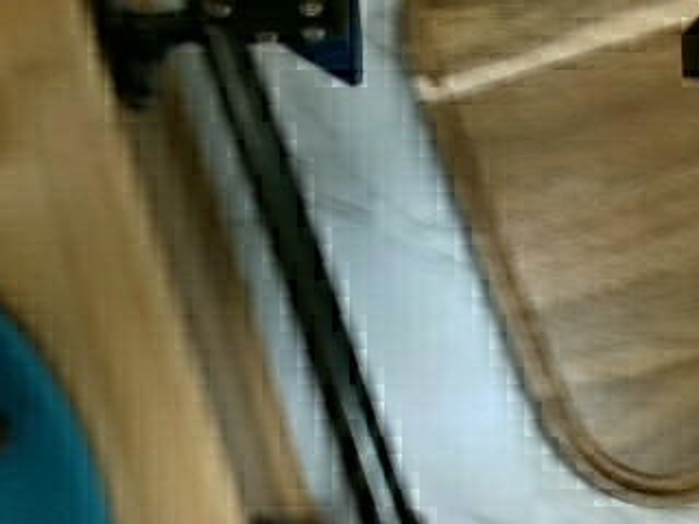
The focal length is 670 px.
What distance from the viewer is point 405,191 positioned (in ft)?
1.18

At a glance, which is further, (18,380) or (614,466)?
(614,466)

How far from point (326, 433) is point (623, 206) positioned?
0.615 ft

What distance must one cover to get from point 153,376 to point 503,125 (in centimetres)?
21.9

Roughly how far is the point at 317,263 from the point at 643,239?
0.17m

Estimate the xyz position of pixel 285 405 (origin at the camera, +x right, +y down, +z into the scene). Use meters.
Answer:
(-0.032, 0.072, 0.342)

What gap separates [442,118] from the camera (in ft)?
1.15

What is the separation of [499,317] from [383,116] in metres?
0.12

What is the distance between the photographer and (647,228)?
33.0 centimetres

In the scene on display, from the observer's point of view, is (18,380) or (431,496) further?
(431,496)

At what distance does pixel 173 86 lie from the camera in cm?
35.2

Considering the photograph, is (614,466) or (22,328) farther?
(614,466)

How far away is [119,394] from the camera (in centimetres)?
22.0

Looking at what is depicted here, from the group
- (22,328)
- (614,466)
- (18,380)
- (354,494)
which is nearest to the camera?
(18,380)

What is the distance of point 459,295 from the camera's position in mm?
346

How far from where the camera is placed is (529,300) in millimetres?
329

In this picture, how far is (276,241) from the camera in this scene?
270mm

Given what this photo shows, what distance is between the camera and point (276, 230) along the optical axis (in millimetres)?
270

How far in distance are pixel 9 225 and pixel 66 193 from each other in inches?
0.85

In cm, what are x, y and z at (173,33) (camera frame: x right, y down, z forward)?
(-7.4, -9.6, 28.8)

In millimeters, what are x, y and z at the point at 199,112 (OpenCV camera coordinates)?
(-80, -80, 367)

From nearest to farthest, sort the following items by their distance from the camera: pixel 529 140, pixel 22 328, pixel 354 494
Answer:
pixel 22 328 → pixel 354 494 → pixel 529 140

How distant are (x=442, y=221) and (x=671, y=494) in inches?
6.69
